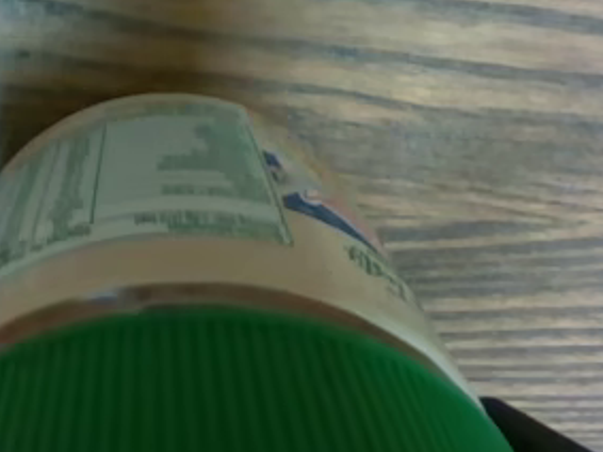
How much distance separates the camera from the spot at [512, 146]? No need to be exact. 0.13 metres, roughly.
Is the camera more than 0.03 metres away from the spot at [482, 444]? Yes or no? Yes
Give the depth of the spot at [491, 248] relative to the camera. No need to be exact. Estimated at 0.14 metres.
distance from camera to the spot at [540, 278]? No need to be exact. 0.14 metres from the camera.
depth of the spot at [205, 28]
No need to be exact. That's 0.11 metres.
